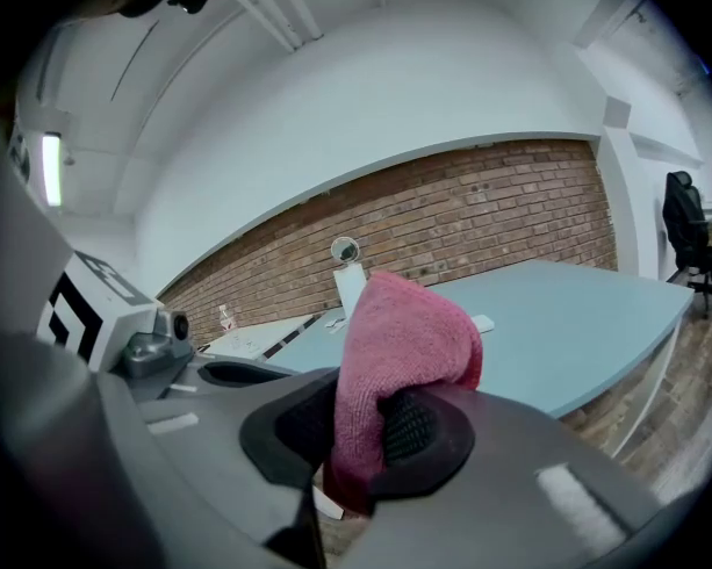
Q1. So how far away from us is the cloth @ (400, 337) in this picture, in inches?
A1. roughly 3.4 in

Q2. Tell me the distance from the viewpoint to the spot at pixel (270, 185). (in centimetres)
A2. roughly 87.4 cm

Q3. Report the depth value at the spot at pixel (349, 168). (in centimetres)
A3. roughly 75.1 cm

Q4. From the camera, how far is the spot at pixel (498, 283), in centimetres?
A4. roughly 56.3 cm

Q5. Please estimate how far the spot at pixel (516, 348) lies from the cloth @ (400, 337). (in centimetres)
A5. roughly 31.3 cm

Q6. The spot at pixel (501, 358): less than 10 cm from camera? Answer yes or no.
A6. no

